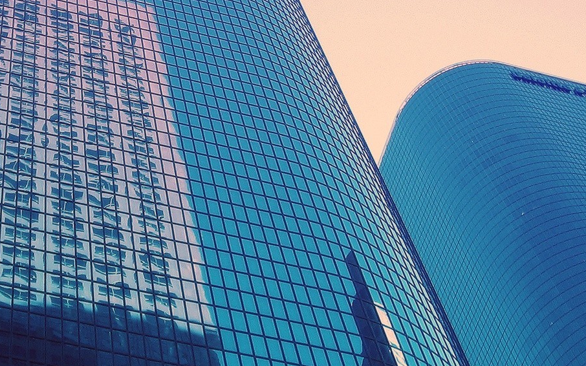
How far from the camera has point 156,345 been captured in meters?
69.2

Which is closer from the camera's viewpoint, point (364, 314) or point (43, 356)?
point (43, 356)

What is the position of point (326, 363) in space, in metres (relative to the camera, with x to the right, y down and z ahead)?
(2.39, 13.52, 72.68)

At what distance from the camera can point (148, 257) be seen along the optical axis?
250ft

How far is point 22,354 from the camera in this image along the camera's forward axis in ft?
209

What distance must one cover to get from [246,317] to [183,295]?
5233mm

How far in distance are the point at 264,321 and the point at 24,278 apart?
61.6ft

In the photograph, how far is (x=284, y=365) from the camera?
234 feet

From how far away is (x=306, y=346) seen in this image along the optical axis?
73.5 metres

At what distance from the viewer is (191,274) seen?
250ft

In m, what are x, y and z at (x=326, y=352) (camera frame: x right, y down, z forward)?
(2.48, 12.88, 73.66)

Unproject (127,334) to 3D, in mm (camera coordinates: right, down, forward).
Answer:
(-12130, 11113, 68908)

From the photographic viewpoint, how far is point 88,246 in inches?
2948

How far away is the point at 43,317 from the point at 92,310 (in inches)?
156

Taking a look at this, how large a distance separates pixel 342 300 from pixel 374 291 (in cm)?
375

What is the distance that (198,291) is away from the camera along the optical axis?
7513cm

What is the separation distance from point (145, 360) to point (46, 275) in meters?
10.3

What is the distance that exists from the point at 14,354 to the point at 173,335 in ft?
40.2

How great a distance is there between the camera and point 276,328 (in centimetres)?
7415
